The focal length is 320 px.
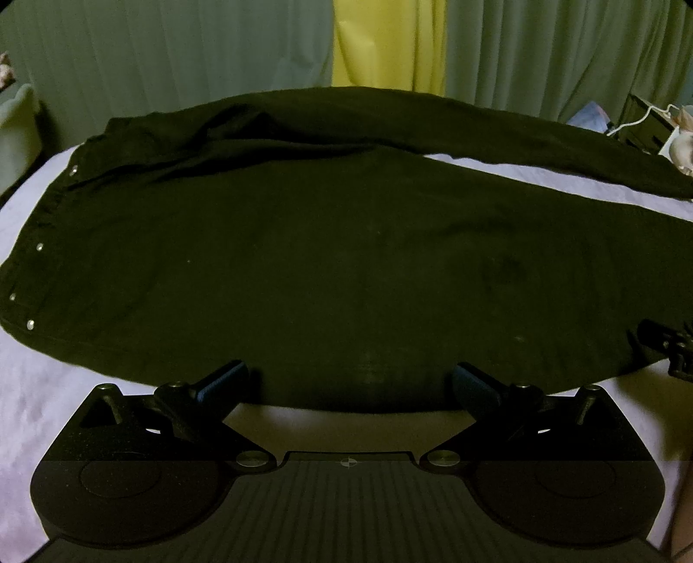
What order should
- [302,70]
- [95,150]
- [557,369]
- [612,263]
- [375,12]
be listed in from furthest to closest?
1. [302,70]
2. [375,12]
3. [95,150]
4. [612,263]
5. [557,369]

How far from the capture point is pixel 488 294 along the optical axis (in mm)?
210

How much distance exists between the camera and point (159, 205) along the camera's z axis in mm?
270

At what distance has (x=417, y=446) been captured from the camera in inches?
6.32

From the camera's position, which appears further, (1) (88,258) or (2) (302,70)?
(2) (302,70)

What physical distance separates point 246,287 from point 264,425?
95 millimetres

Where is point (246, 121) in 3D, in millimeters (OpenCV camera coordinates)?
(-113, -183, 319)

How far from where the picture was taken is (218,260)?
0.232 metres

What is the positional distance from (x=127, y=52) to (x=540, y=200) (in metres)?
1.284

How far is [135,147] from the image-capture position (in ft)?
0.977

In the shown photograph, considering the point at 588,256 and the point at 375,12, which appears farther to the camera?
the point at 375,12

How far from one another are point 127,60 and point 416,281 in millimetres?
1254

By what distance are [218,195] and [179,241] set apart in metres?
0.059

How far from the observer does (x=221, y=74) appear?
83.8 centimetres

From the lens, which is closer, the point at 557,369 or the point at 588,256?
the point at 557,369

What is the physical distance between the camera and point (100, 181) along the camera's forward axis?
11.46 inches

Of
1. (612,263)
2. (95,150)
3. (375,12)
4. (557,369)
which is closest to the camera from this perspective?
(557,369)

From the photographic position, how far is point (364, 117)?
330mm

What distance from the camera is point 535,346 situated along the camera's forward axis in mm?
186

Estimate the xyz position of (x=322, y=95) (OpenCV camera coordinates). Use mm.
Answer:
(-30, -224, 337)

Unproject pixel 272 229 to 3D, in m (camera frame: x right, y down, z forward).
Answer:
(-0.059, -0.045, 0.251)

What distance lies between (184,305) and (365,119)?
0.268 m

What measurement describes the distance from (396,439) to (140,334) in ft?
0.598
